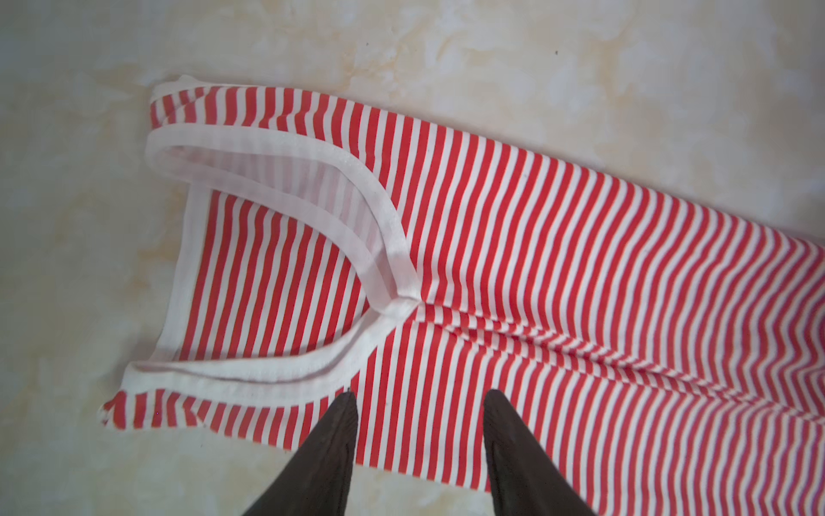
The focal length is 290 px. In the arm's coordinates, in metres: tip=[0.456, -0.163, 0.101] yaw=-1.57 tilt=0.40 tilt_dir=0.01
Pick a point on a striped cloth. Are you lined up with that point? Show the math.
Striped cloth: at (637, 310)
Spot straight below the gripper: (414, 329)
Offset right in the image ≈ 0.138 m
Offset up in the image ≈ 0.010 m
Image right, in the arm's axes = (cos(yaw), sin(yaw)) = (cos(-1.57), sin(-1.57)) = (0.001, -1.000)
Image up, in the arm's axes = (-sin(yaw), cos(yaw)) = (1.000, 0.001)
Move = offset right · image right + offset up · image up = 0.138 · (0.001, -1.000) + 0.010 · (1.000, 0.001) = (0.010, -0.138) m
Target = tip + move = (0.456, -0.163) + (0.010, -0.138) = (0.466, -0.301) m
Length of the move = √(0.010² + (-0.138)²) = 0.138 m
Lined up (within 0.02 m)? 0.138 ≥ 0.02, so no
